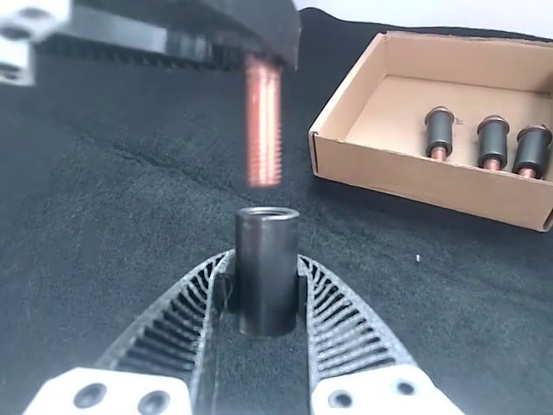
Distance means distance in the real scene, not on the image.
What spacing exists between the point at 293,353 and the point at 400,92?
23.7 cm

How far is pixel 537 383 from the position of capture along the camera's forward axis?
18.4 centimetres

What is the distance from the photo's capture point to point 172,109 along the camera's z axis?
38.3 cm

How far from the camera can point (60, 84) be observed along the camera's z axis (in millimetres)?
457

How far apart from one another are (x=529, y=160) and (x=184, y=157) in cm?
24.6

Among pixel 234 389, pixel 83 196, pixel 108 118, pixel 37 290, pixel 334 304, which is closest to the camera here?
pixel 334 304

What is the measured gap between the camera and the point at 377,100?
33.5cm

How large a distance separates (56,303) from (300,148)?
20.2 cm

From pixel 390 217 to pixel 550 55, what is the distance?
17.6 centimetres

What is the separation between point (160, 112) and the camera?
38.1cm

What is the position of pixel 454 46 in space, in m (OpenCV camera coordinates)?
(0.146, -0.125, 0.318)

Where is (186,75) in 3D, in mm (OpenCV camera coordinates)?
(-93, -136, 424)

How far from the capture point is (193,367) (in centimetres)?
8.5

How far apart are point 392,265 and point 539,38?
0.284 meters

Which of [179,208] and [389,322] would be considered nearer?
[389,322]

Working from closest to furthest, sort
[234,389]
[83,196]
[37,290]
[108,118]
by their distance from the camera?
[234,389], [37,290], [83,196], [108,118]

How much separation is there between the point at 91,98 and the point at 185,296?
385mm

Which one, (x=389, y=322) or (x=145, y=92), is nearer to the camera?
(x=389, y=322)

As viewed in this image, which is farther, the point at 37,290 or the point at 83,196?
the point at 83,196

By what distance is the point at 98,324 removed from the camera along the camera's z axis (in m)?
0.235

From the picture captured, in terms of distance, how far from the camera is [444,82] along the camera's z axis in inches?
13.29

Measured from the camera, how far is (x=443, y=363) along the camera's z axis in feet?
0.647

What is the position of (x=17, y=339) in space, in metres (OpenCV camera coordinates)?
(-0.152, 0.082, 0.234)
